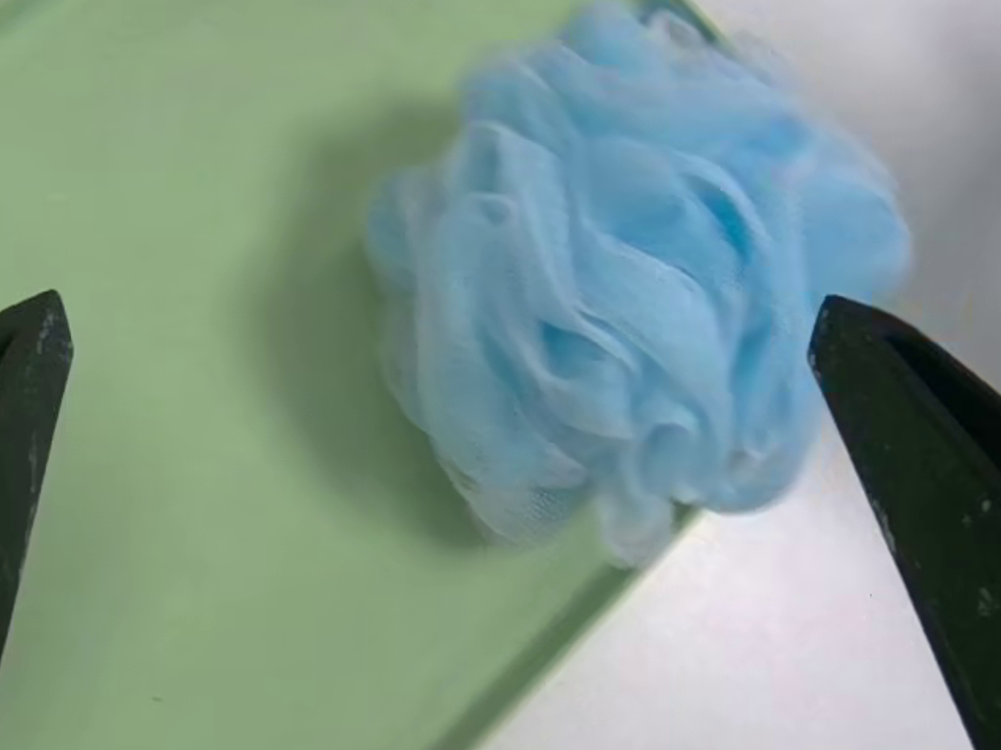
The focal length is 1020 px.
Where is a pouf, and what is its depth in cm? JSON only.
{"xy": [636, 274], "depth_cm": 22.8}
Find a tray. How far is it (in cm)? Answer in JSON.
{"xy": [117, 260], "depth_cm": 31.8}
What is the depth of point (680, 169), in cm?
23.1
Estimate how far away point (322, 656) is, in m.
0.31
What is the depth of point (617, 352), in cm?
23.0
